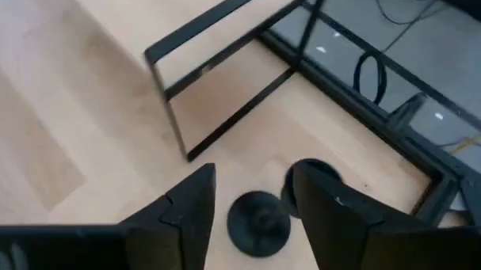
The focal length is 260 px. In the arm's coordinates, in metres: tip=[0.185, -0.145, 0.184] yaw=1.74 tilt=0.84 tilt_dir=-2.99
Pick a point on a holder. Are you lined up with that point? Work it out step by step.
Holder: at (260, 221)
Spot straight below the gripper: (236, 227)
Error right in the image ≈ 0.025 m
Error up in the image ≈ 0.006 m
Image right, in the arm's axes = (cos(yaw), sin(yaw)) = (cos(1.74), sin(1.74)) = (-0.168, 0.986)
Image up, in the arm's axes = (-sin(yaw), cos(yaw)) = (-0.986, -0.168)
Move = error right · image right + error up · image up = 0.025 · (-0.168, 0.986) + 0.006 · (-0.986, -0.168) = (-0.010, 0.024) m
Target = tip + move = (0.185, -0.145) + (-0.010, 0.024) = (0.175, -0.121) m
Length of the move = √((-0.010)² + 0.024²) = 0.026 m
Lined up (within 0.02 m)? 0.026 ≥ 0.02, so no
